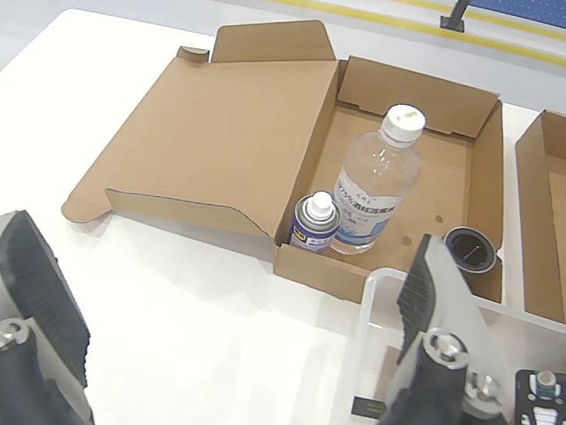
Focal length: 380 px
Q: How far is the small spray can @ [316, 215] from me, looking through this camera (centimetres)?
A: 33.9
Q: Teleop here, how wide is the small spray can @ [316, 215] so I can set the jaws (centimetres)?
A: 4.1
